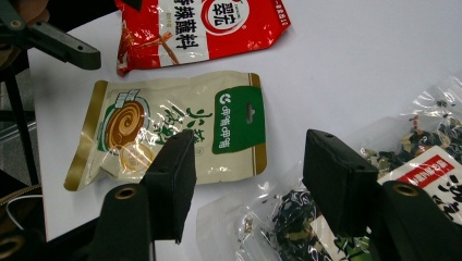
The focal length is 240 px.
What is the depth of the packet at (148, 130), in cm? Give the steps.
Physical span ≈ 17.5 cm
Edge pixels: (81, 134), (264, 124)
Apparent span = √((264 - 81)² + (134 - 124)²) = 183 px
Depth = focal length · physical span / apparent span = 240 · 17.5 / 183 = 23.0 cm
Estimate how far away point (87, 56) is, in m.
0.165
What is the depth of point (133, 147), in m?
0.212
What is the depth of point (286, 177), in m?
0.194
